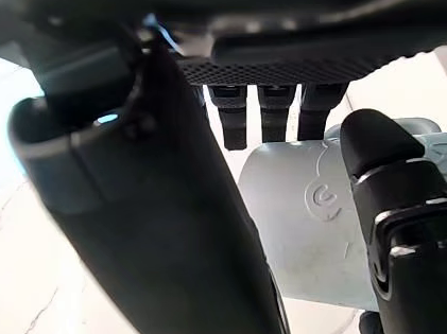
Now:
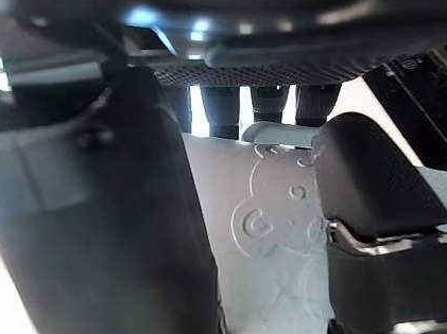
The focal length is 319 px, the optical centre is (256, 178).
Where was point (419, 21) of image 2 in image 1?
on the gripper
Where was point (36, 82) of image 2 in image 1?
moved
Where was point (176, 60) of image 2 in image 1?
on the gripper
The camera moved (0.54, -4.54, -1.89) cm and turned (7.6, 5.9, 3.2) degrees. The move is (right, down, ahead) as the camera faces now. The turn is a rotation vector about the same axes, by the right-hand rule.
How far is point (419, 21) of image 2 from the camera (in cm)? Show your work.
Match in image 1: it moves with the camera, so can't triangulate
Depth by eye: about 5.2 cm
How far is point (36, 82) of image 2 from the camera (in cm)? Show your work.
Match in image 1: it moved, so can't triangulate
Depth by eye: about 4.7 cm
